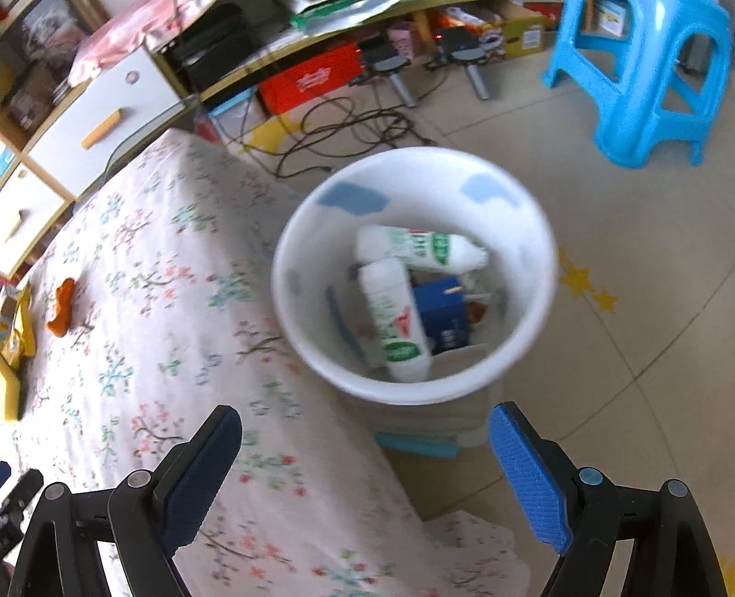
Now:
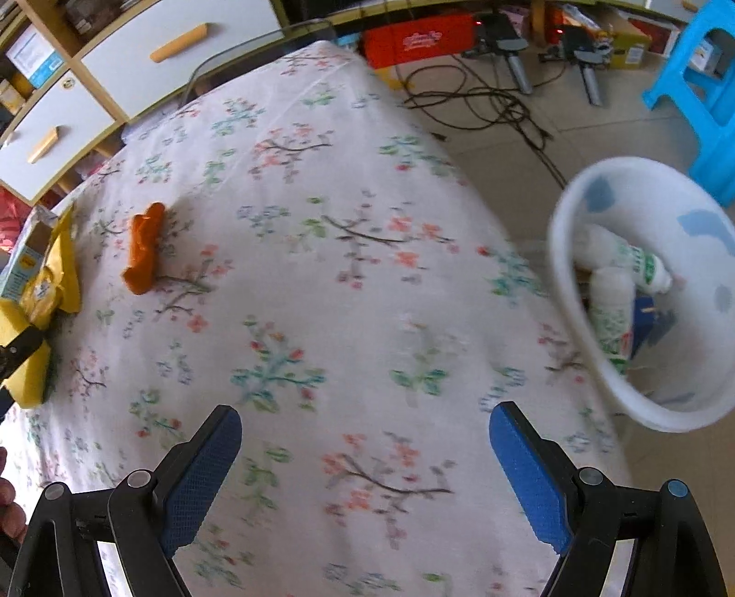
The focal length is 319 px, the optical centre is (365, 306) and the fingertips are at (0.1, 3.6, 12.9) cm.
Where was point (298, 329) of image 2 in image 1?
[123, 346]
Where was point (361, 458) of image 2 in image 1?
[145, 418]
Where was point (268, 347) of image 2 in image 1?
[112, 358]
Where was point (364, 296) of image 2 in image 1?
[149, 321]
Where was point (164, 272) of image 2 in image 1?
[73, 321]
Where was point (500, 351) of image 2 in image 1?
[209, 344]
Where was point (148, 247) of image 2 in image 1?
[63, 307]
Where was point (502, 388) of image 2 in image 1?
[207, 368]
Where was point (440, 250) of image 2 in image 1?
[186, 284]
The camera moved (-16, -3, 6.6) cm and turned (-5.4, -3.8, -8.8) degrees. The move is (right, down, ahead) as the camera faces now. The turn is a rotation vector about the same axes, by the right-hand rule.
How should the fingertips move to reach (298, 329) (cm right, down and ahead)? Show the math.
Match in image 1: (123, 346)
Lens distortion: too large to triangulate
Depth: about 16.3 cm
Right of the camera = (x - centre x) * depth / focal length = (298 - 365) * 16.3 / 319 = -3.4 cm
Down from the camera = (y - centre y) * depth / focal length = (329 - 306) * 16.3 / 319 = 1.2 cm
From the fingertips = (right, down, depth) - fingertips = (-3.4, 1.2, 16.3) - (0.1, 3.6, 12.9) = (-3.5, -2.4, 3.4) cm
Between the fingers? no
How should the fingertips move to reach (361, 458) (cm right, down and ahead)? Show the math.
Match in image 1: (145, 418)
Lens distortion: too large to triangulate
Depth: about 13.7 cm
Right of the camera: about -0.2 cm
Down from the camera: about 7.1 cm
From the fingertips = (right, down, depth) - fingertips = (-0.2, 7.1, 13.7) - (0.1, 3.6, 12.9) = (-0.3, 3.5, 0.8) cm
Between the fingers? no
